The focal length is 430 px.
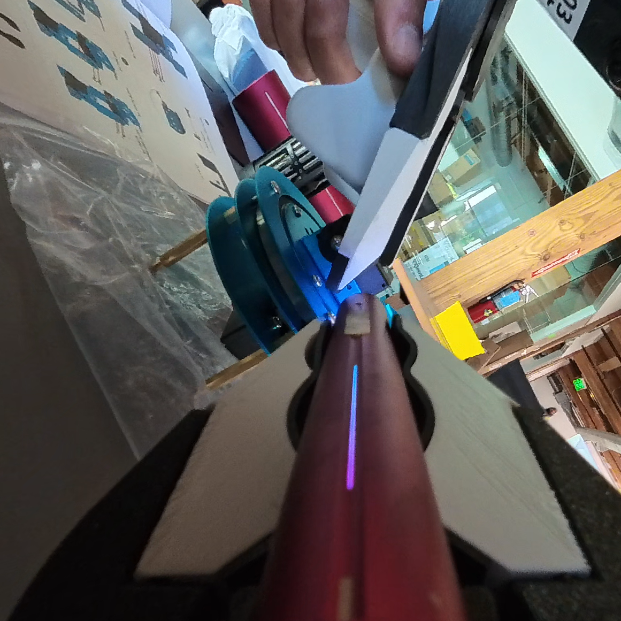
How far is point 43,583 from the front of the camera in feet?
0.205

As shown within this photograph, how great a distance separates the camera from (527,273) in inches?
98.72

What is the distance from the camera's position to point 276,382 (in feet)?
0.335

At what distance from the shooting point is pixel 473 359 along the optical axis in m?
4.539

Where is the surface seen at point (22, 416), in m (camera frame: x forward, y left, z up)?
(0.139, 0.085, -0.034)

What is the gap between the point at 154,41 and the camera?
1.310ft

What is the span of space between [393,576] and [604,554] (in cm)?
3.8

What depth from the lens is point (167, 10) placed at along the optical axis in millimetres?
459

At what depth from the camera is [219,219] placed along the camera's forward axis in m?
0.202

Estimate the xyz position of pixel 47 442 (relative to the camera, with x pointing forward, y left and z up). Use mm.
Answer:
(141, 79, -43)

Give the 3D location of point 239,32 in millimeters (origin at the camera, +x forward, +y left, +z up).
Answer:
(548, 71, 302)

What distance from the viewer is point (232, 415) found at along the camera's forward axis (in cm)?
9.2

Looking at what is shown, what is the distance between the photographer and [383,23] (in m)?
0.170
